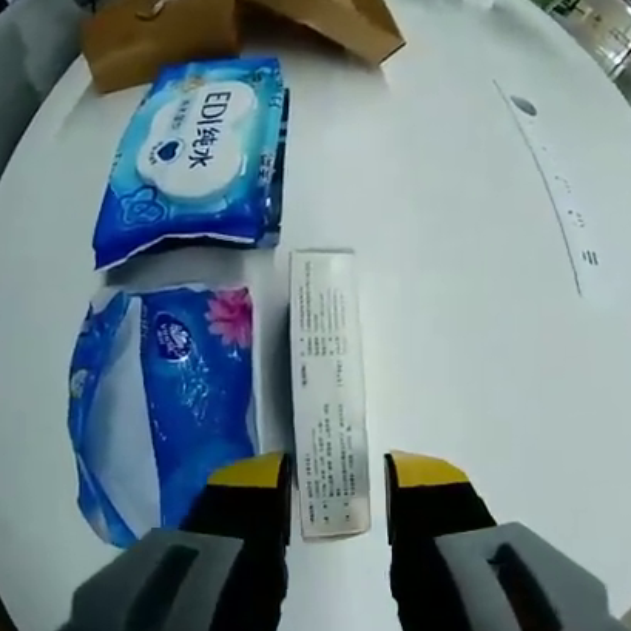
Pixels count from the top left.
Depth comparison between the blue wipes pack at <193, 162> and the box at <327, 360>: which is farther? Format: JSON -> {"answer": "blue wipes pack"}
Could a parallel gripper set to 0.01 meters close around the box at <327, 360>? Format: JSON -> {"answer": false}
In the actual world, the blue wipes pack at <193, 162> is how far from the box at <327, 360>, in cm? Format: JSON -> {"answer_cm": 14.1}
